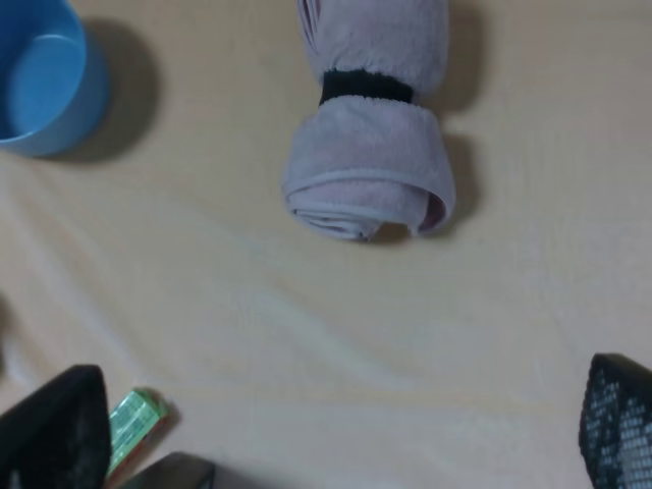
Input: In this picture, how far from the camera is the towel roll seen at (369,121)? A rough figure will do.
Output: 0.37 m
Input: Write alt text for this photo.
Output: A banded towel roll, a blue container and a small green item on a pale surface, seen past dark gripper parts.
Input: Please report the distance between the lens and pixel (194,384). A rough figure will do.
Output: 0.43 m
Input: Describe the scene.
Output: A rolled, pale purple-grey towel with a dark band around it lies on a pale cream surface. A round blue container is at the upper left, and a small shiny green item sits at the lower left. Dark gripper parts show along the bottom and lower edges.
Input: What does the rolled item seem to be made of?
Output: It seems to be made of soft, fuzzy fabric, like a towel.
Input: If you measured from the camera, would the blue bowl seen at (42,76) or the spot seen at (175,473) be closer?
Output: The spot seen at (175,473)
Input: So how far away from us is the green packet seen at (134,421) in this picture? A rough figure will do.
Output: 0.42 m
